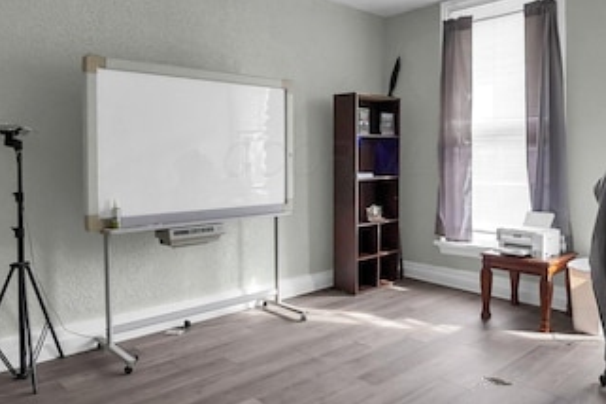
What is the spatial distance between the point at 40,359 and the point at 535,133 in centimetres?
380

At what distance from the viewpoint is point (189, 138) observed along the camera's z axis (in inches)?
134

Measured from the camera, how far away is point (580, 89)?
364cm

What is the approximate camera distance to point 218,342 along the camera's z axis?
3.43 metres

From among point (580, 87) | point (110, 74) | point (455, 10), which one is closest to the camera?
point (110, 74)

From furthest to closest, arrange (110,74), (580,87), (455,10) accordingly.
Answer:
(455,10)
(580,87)
(110,74)

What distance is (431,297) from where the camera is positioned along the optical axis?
434 cm

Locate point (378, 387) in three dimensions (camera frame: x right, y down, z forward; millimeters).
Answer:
(412, 962, 2701)

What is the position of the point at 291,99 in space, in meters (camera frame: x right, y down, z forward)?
(-0.07, -0.84, 3.97)

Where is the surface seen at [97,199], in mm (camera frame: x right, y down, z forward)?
(-1189, -33, 3053)

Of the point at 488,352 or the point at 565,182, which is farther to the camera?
the point at 565,182

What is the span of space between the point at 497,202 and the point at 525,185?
0.31m

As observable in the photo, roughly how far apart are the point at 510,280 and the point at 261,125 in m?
2.38

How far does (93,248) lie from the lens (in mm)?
3387

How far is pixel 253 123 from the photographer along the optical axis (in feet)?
12.3

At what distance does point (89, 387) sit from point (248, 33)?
2.70m

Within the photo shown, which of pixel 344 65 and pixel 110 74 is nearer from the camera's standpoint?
pixel 110 74

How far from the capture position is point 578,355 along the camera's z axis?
2.99 meters

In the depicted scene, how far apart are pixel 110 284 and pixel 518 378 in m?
2.50

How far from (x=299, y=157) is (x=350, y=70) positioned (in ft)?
3.47

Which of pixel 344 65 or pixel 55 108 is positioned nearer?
pixel 55 108

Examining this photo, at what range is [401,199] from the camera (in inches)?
200

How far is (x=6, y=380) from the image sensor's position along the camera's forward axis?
298 centimetres
